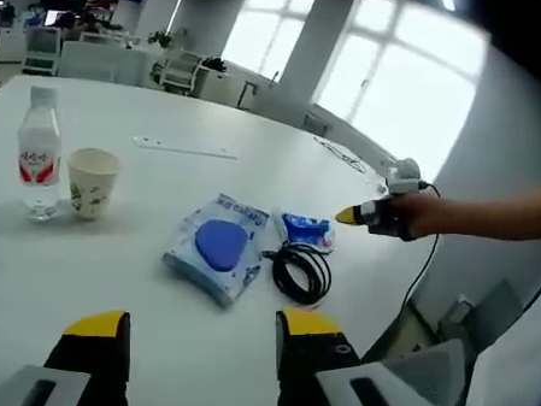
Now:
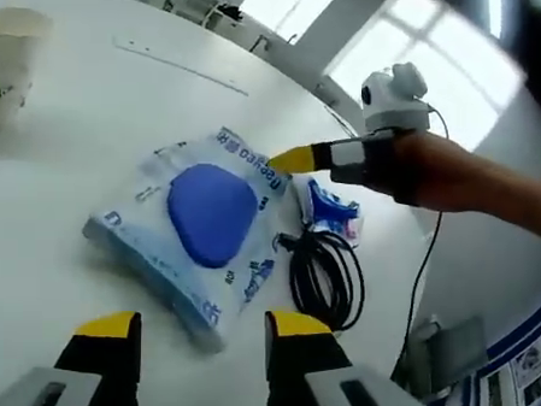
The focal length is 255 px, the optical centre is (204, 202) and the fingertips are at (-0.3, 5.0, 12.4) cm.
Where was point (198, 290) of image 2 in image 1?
[217, 280]
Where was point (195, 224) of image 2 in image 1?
[213, 252]
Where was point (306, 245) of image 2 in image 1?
[283, 255]
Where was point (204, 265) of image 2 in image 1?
[220, 271]
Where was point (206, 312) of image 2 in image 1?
[223, 289]
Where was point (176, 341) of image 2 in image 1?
[208, 307]
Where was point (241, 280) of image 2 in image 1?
[240, 275]
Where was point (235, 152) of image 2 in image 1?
[230, 208]
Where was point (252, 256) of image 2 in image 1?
[246, 264]
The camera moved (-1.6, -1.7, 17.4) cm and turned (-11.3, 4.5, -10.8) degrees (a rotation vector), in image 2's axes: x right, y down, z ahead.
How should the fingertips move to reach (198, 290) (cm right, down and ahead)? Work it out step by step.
In image 1: (217, 280)
Lens distortion: small
Corrected for the turn = (217, 280) rotated by (11.3, -4.5, 10.8) degrees = (187, 227)
Parallax in y = 227 - 290 = -63 px
Pixels from centre = 227 - 202 = 25 px
Depth = (focal length * move down - pixels from centre * move ahead) / parallax = (255 * (-1.7) - 25 * 17.4) / (-63) = (-433.5 - 435) / (-63) = -868.5 / (-63) = 13.8 cm
Right of the camera ≈ -0.3 cm
Down from the camera ≈ 5.0 cm
Offset = (right, down, depth) - fingertips = (-0.3, 5.0, 13.8) - (-0.3, 5.0, 12.4) = (0.0, 0.0, 1.4) cm
Between the fingers? maybe
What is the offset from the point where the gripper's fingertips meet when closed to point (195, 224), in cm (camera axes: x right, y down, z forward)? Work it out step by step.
In image 1: (213, 252)
Lens distortion: small
Corrected for the turn = (213, 252) rotated by (11.3, -4.5, 10.8) degrees = (188, 200)
Parallax in y = 200 - 224 = -24 px
Pixels from centre = 200 - 202 = -2 px
Depth = (focal length * move down - pixels from centre * move ahead) / parallax = (255 * (-1.7) - (-2) * 17.4) / (-24) = (-433.5 - (-34.8)) / (-24) = -398.7 / (-24) = 16.6 cm
Right of the camera = (x - centre x) * depth / focal length = (195 - 204) * 16.6 / 255 = -0.6 cm
Down from the camera = (y - centre y) * depth / focal length = (224 - 202) * 16.6 / 255 = 1.4 cm
Offset = (right, down, depth) - fingertips = (-0.6, 1.4, 16.6) - (-0.3, 5.0, 12.4) = (-0.3, -3.6, 4.2) cm
Between the fingers? no
